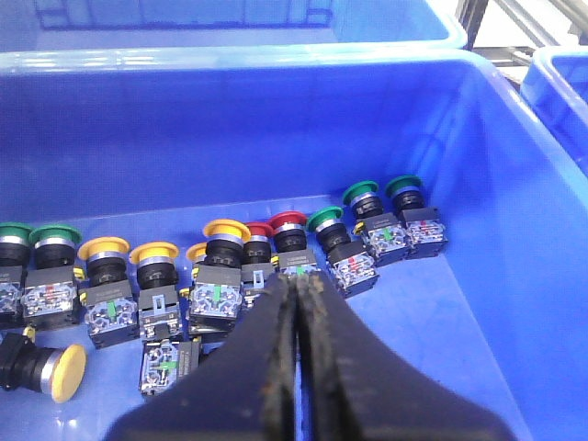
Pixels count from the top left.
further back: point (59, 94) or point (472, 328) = point (472, 328)
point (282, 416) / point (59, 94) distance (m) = 0.31
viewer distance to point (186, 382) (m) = 0.07
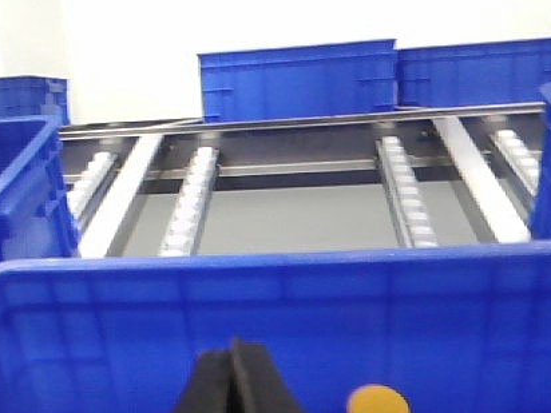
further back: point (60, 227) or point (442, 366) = point (60, 227)
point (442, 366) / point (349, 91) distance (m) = 1.06
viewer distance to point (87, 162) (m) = 1.12
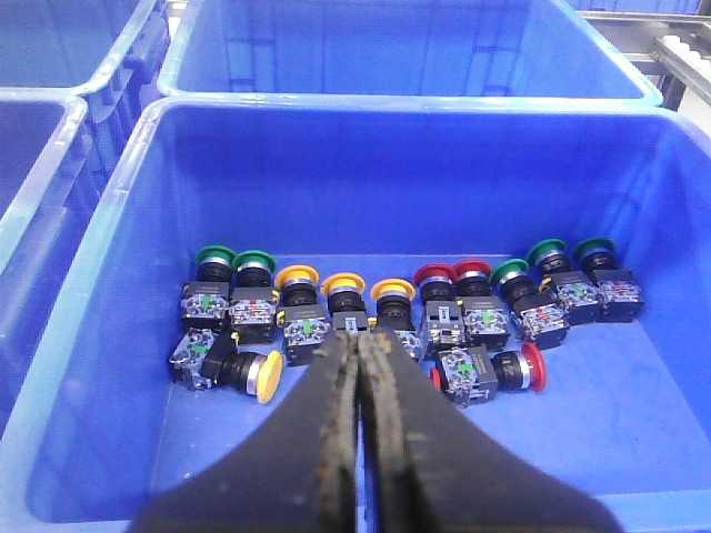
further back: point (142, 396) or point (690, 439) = point (690, 439)
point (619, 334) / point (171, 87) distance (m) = 0.43
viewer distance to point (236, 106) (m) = 0.41
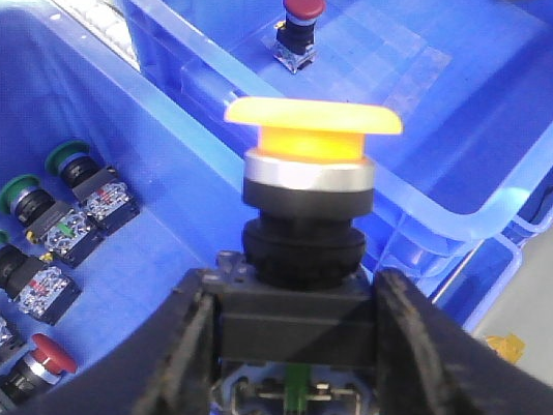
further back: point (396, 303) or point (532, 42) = point (532, 42)
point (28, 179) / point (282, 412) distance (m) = 0.36
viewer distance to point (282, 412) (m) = 0.11
